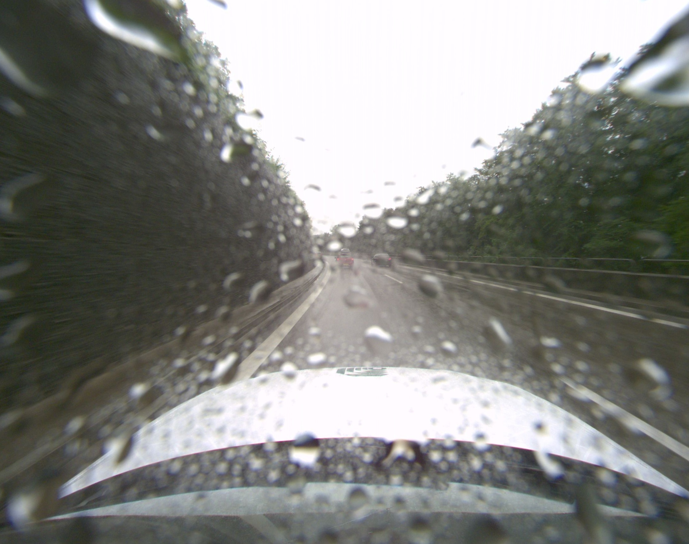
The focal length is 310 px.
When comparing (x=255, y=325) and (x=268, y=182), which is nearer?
(x=255, y=325)

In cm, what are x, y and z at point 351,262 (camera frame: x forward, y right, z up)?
(2889, 77, 92)

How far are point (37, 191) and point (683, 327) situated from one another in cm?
1061

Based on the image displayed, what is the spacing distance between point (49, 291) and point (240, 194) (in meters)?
7.51

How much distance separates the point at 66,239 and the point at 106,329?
3.82 ft

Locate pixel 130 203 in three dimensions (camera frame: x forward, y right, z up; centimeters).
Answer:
(498, -340, 110)

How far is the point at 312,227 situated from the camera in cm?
4981

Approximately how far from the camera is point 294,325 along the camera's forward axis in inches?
270

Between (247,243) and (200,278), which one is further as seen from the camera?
(247,243)

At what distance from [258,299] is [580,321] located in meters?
8.25

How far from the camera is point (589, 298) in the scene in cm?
922

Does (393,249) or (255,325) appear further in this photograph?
(393,249)

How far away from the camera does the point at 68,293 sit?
361 cm

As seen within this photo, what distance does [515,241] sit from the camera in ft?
92.4

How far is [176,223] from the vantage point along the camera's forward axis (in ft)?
19.9

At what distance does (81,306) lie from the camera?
376 centimetres

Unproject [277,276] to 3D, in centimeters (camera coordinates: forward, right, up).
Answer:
(1217, -261, -14)

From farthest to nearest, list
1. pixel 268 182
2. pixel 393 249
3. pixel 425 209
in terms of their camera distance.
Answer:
pixel 393 249 → pixel 425 209 → pixel 268 182

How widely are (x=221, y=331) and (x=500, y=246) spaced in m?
25.1

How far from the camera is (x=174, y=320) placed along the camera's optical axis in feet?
17.4

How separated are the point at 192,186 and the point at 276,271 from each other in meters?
5.69

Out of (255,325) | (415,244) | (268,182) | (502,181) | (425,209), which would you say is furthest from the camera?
(425,209)

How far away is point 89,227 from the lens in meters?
4.12
